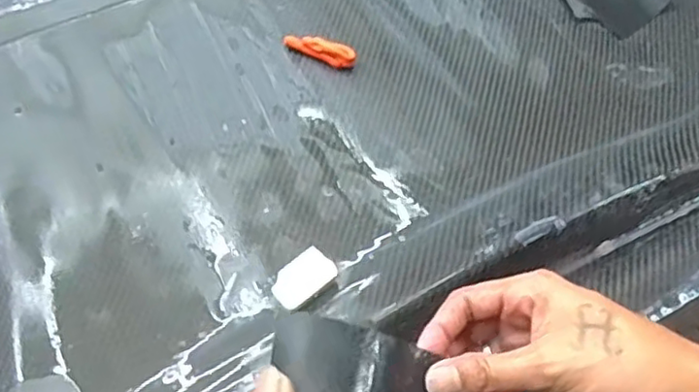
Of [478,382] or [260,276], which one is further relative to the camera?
[260,276]

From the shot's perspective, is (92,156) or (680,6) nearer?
(92,156)

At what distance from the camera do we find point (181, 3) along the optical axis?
605 mm

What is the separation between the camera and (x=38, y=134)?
533 millimetres

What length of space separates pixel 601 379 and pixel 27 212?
428 mm

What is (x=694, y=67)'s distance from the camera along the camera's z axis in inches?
25.01

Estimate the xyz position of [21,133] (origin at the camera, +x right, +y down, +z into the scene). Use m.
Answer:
(-0.272, -0.052, 0.533)

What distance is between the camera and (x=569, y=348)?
315 mm

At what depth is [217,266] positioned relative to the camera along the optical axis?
1.604ft

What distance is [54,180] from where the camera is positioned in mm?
515

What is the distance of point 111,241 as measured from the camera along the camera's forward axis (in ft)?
1.614

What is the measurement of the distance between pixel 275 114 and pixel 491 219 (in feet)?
0.668

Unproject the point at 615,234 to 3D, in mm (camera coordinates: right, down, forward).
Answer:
(221, 32, 534)

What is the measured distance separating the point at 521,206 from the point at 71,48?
416 millimetres

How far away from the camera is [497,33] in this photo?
2.043 ft

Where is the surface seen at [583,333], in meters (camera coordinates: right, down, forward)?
(0.116, 0.068, 0.318)

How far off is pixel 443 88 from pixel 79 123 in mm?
319

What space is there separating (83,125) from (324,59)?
0.215 m

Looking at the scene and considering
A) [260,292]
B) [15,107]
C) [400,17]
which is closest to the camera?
[260,292]

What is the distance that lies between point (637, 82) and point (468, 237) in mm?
254

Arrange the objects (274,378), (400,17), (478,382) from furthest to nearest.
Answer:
(400,17)
(478,382)
(274,378)

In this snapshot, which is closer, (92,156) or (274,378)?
(274,378)

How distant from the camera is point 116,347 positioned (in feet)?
1.493
